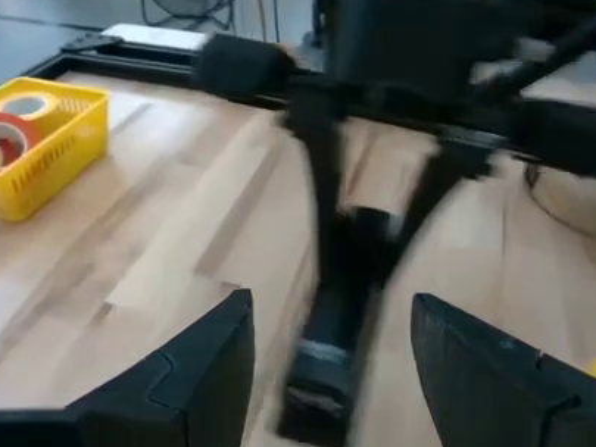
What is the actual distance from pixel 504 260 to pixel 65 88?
42.4cm

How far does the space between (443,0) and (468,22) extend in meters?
0.012

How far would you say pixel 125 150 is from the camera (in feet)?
1.570

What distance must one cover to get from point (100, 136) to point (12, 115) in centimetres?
7.8

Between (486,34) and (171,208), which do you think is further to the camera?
(171,208)

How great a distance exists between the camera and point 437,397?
90 millimetres

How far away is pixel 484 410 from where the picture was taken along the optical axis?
2.87 inches

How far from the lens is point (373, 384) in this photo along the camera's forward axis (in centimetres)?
29.0

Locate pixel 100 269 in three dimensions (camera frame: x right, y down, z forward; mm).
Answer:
(-149, 35, 355)

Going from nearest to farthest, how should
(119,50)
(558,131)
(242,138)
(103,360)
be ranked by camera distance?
(558,131) → (103,360) → (242,138) → (119,50)

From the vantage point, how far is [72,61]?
1.988ft

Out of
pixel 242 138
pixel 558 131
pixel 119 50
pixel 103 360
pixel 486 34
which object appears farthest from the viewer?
pixel 119 50

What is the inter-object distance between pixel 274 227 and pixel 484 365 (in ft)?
1.075

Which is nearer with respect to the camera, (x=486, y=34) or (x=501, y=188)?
(x=486, y=34)

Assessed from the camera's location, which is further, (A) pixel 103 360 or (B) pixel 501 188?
(B) pixel 501 188

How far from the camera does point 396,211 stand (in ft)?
1.360

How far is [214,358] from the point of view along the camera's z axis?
7.2 cm

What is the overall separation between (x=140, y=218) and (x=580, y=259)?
14.07 inches

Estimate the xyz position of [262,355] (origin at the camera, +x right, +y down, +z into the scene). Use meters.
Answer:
(-0.023, 0.084, 0.303)

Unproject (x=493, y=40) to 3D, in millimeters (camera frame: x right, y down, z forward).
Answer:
(72, -68, 177)

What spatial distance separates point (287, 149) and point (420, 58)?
312 mm

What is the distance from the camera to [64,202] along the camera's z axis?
0.415 m

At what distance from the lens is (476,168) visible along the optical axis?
0.691 feet
